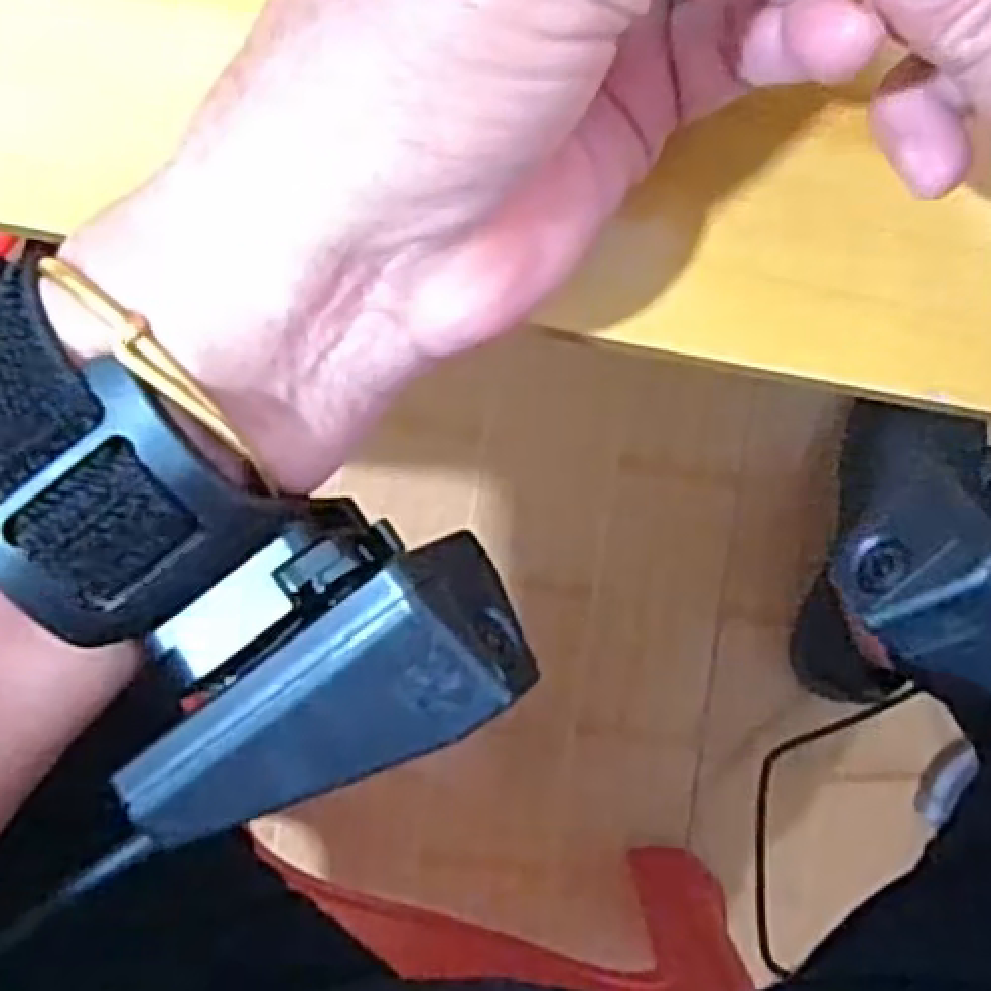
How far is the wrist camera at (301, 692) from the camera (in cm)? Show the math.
Edge pixels: (118, 802), (511, 603)
Physical size ≈ 7.4 cm
Apparent size = √((511 - 118)² + (802 - 603)²) = 441 px
Focal length ≈ 1180 px
Depth = focal length · physical size / apparent size = 1180 · 7.4 / 441 = 19.8 cm
